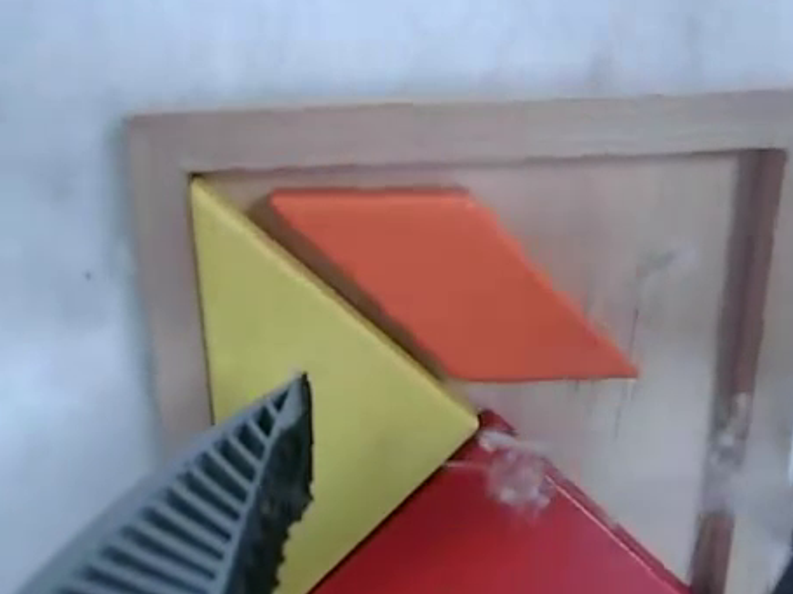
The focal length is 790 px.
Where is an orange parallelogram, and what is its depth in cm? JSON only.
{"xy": [454, 283], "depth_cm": 14.2}
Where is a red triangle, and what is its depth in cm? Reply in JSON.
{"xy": [497, 560], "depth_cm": 15.9}
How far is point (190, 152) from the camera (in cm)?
13.3
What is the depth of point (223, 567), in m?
0.088
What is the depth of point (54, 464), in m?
0.153
